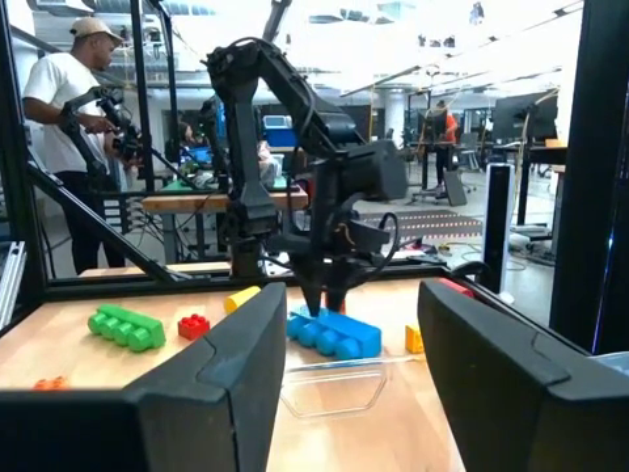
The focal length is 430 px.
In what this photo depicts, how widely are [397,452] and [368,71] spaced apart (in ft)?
17.287

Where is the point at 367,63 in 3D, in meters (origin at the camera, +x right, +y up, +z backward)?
(0.637, 2.073, -5.095)

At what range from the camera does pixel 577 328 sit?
207.3cm

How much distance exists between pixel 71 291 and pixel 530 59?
5475mm

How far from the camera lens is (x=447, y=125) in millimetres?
5082

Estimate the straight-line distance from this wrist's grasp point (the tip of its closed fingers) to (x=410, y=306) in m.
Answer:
0.606

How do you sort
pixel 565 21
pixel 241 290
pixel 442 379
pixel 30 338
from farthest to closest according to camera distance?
pixel 565 21 → pixel 241 290 → pixel 30 338 → pixel 442 379

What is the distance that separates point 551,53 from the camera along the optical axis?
473.9cm

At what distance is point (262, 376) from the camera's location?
0.078 meters

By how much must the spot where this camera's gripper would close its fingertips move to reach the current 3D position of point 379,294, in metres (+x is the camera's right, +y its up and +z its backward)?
(0.103, -0.083, -0.632)

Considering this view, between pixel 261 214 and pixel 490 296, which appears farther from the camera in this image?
pixel 261 214

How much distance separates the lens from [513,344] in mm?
71

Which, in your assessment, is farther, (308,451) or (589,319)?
(589,319)

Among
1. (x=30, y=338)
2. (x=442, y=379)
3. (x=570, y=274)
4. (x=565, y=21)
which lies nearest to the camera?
(x=442, y=379)

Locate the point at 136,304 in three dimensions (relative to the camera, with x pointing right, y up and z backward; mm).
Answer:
(-312, -121, -740)

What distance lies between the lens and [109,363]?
54.0 cm

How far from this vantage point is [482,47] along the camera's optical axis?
16.373 feet

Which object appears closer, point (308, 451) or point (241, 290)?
point (308, 451)

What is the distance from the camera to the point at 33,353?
1.889 feet

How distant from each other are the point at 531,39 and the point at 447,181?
1821 mm

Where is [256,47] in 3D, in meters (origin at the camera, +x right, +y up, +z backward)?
(-0.088, 0.285, -0.640)

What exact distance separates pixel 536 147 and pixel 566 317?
2273mm

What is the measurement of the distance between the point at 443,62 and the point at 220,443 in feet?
18.631

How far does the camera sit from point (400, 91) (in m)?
5.242

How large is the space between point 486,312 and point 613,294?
234.6 centimetres

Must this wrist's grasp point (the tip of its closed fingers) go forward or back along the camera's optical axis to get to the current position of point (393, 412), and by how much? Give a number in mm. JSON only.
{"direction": "forward", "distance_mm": 300}

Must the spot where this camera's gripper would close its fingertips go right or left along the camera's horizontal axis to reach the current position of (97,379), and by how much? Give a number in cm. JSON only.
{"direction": "left", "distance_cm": 26.9}
